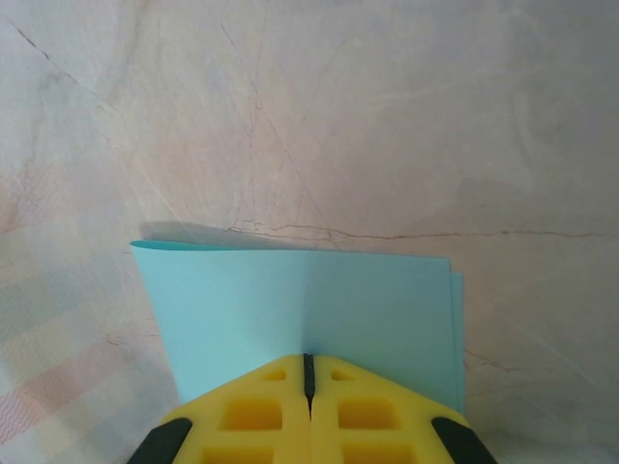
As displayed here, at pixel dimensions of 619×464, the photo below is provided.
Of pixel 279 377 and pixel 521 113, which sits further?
pixel 279 377

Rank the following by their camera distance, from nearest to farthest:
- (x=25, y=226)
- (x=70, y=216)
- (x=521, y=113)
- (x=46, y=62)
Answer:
(x=521, y=113), (x=46, y=62), (x=70, y=216), (x=25, y=226)

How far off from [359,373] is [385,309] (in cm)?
1.5

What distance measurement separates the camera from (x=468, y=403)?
73 millimetres

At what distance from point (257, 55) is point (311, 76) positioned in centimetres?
1.3

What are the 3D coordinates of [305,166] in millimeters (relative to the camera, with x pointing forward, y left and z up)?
(75, 0, 13)

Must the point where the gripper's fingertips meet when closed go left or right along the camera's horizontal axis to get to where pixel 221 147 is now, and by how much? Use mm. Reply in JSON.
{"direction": "left", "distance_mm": 21}

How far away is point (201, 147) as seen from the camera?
0.090m

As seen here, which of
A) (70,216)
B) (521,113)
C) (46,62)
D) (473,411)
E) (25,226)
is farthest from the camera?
(25,226)

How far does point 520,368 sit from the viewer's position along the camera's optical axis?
0.065 meters

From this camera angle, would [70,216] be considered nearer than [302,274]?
No

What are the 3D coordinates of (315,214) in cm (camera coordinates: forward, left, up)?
(7.8, -0.2, 0.4)

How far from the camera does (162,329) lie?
0.421ft

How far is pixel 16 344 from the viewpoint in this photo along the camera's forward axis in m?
0.251

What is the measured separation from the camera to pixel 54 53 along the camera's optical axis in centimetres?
11.1

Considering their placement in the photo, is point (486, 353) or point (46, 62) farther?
point (46, 62)

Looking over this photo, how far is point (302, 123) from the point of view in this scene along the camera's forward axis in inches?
2.85

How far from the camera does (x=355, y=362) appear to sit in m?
0.085

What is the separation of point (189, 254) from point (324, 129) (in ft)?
0.180

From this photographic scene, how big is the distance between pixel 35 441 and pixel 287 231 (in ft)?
1.246

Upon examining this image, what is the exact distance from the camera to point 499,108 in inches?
2.11

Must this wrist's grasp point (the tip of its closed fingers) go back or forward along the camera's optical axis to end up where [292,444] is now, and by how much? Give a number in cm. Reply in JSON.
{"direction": "back", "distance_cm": 3.7}

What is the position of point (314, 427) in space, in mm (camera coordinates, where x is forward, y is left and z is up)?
(60, -2, -31)

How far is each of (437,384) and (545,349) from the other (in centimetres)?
2.2

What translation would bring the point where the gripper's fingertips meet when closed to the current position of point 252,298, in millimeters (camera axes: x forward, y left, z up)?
(3, 15, 19)

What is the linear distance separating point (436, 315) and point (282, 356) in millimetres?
44

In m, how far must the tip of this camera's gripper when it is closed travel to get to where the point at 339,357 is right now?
0.011
